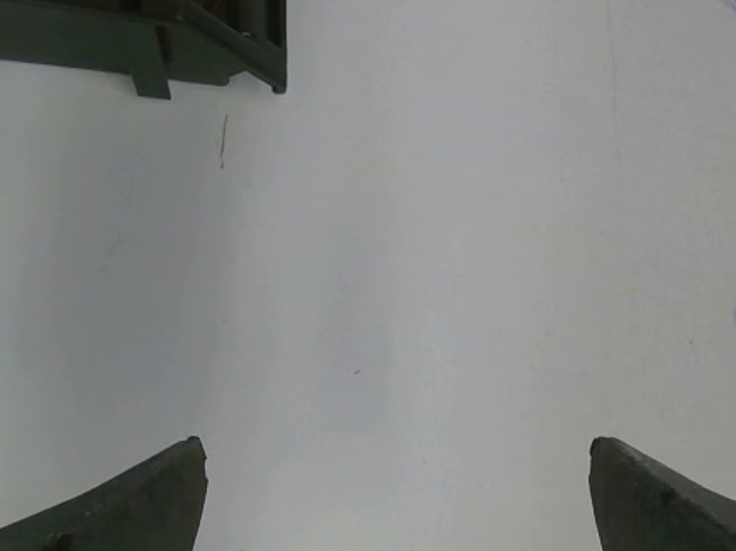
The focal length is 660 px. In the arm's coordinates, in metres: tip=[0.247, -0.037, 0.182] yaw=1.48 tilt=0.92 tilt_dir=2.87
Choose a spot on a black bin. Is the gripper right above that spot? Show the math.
Black bin: at (161, 22)
Where the gripper would land: (315, 414)
Gap right in the picture ≈ -0.062 m
Gap up in the picture ≈ 0.144 m
Picture right, in the arm's axes = (cos(yaw), sin(yaw)) = (cos(1.48), sin(1.48)) = (0.091, 0.996)
Picture up, in the arm's axes = (-sin(yaw), cos(yaw)) = (-0.996, 0.091)
Move = gap right × picture right + gap up × picture up = -0.062 × (0.091, 0.996) + 0.144 × (-0.996, 0.091) = (-0.149, -0.049) m
Goal = tip + move = (0.247, -0.037) + (-0.149, -0.049) = (0.098, -0.086) m
Length of the move = √((-0.149)² + (-0.049)²) = 0.157 m
Lined up (within 0.02 m)? 0.157 ≥ 0.02, so no
